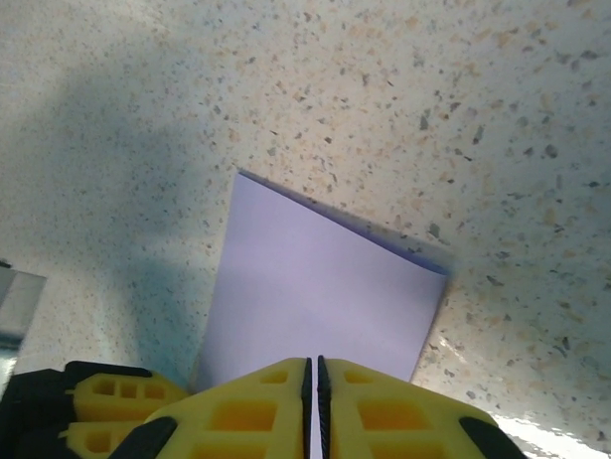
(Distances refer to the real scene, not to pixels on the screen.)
how far between point (358, 230) and point (100, 137)
Answer:
About 205 mm.
I need to know which of point (605, 260) and point (394, 173) is farther from the camera.
Answer:
Point (394, 173) sits farther back.
How far does the camera sit from point (100, 137)?
Answer:
254 mm from the camera.
farther from camera: point (491, 377) or point (358, 230)?
Answer:
The more distant is point (358, 230).
